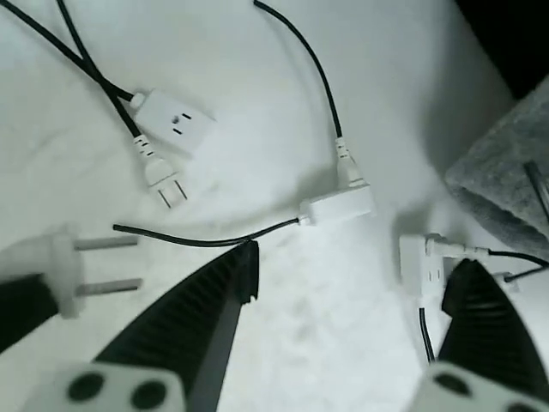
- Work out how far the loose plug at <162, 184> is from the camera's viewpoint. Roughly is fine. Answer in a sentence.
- Relative to the camera, the loose plug at <162, 184> sits at a depth of 26 cm.
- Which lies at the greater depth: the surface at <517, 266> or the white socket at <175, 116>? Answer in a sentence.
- Of the two, the surface at <517, 266> and the white socket at <175, 116>, the farther is the surface at <517, 266>.
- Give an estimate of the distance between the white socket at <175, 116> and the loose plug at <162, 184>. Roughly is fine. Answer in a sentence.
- The segment joining the white socket at <175, 116> and the loose plug at <162, 184> has a length of 5 cm.
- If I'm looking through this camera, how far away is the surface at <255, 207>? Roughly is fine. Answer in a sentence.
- The distance from the camera to the surface at <255, 207> is 29 cm.
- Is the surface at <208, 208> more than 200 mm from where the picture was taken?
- Yep.
